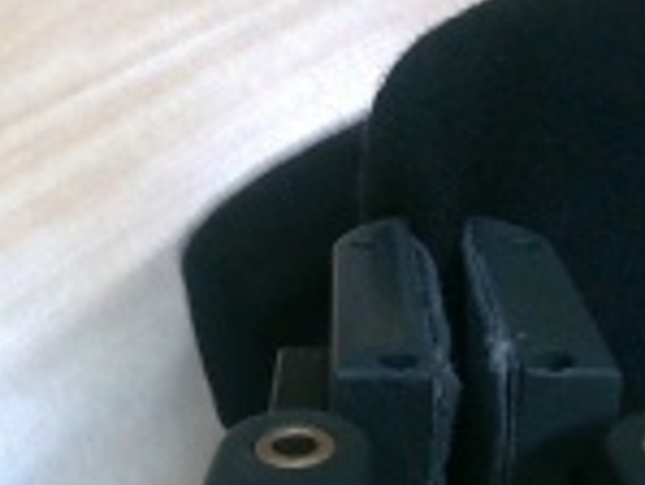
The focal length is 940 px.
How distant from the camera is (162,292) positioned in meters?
0.209

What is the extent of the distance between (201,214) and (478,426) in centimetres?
14.5

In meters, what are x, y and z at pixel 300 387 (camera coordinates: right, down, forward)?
(-0.002, 0.013, 0.086)

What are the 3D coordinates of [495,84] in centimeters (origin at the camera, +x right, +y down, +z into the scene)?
(1.8, -1.7, 10.0)

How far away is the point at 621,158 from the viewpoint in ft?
0.343

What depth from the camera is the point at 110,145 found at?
0.225m

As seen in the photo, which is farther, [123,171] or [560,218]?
[123,171]

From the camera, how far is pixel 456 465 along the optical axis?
0.279ft

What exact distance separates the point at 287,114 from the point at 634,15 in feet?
0.426

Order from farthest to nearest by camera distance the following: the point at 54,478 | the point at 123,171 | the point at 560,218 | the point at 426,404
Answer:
the point at 123,171 > the point at 54,478 > the point at 560,218 > the point at 426,404

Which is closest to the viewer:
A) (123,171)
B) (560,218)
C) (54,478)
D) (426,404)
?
(426,404)

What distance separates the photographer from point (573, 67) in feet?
0.342

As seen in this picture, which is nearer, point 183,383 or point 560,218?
point 560,218

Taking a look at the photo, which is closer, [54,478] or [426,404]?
[426,404]

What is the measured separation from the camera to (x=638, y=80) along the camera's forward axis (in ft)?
0.356

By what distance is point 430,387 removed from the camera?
0.074 m

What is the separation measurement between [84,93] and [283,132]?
4.9 cm

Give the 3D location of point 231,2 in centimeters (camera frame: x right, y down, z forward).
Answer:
(-2.4, -6.3, 24.8)

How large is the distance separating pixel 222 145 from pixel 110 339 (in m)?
0.055

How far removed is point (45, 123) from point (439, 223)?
0.513 feet

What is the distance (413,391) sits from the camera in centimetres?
7.5

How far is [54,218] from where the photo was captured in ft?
0.706

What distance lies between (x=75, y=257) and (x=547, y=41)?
0.447ft
